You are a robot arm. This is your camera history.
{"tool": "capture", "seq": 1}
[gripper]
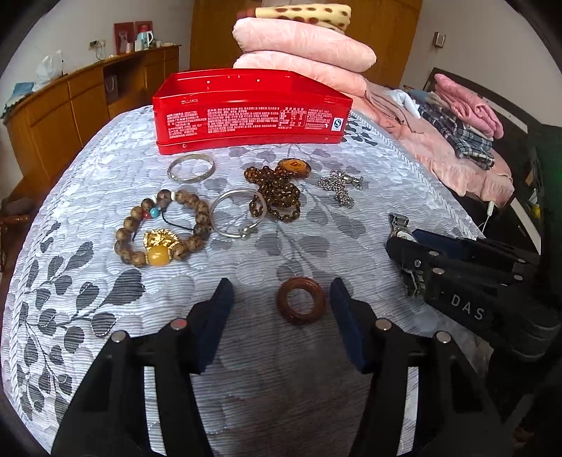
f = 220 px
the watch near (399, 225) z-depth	18.0 centimeters.
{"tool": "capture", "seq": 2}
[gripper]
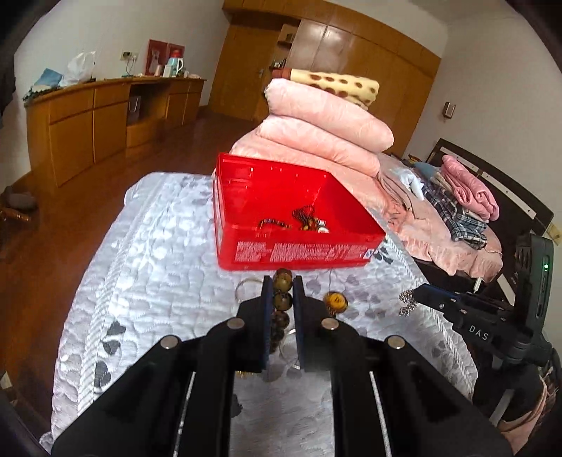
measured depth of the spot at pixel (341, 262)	31.5 centimeters.
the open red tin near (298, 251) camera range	26.9 centimeters.
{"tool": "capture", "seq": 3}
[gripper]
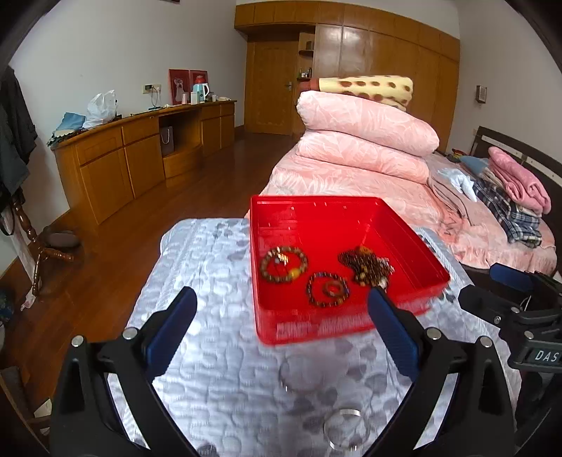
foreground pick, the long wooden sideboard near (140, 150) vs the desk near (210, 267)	The desk.
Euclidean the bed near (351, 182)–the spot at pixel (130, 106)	199.7 centimeters.
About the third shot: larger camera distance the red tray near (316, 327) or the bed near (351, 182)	The bed.
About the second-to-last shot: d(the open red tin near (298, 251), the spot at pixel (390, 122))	363.0 centimeters.
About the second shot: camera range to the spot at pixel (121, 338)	14.5 centimeters.
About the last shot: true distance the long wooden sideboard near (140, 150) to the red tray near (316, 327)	165.5 centimeters.
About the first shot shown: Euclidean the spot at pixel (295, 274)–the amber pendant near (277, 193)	6.7 centimeters.
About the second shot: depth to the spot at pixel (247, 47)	277.8 centimeters.
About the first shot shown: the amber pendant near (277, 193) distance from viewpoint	17.1 centimeters.
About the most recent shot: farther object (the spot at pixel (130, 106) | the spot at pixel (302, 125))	The spot at pixel (302, 125).
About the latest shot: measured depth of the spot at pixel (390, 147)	81.3 centimeters.
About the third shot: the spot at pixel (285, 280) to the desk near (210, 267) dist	11.1 centimeters.
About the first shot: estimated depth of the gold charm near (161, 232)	13.6 centimeters.
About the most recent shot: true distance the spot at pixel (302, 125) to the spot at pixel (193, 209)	291.1 centimeters.
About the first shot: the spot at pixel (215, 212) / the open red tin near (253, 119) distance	12.2 centimeters.
